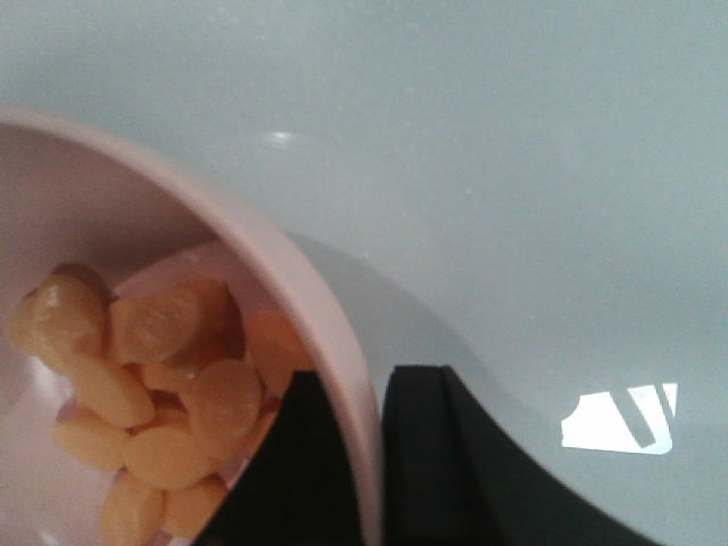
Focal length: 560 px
Measured from the camera, point (373, 309) is 14.9 centimetres away.
Point (127, 518) and point (370, 68) sit about 12.9 centimetres from each other.
The range from the camera to point (358, 93) is 14.2 centimetres.
The camera's distance to point (370, 68) comes out to 14.0 centimetres.
From the lens, point (270, 50) is about 14.4 centimetres away.
Point (454, 306) is at a depth of 14.4 centimetres.
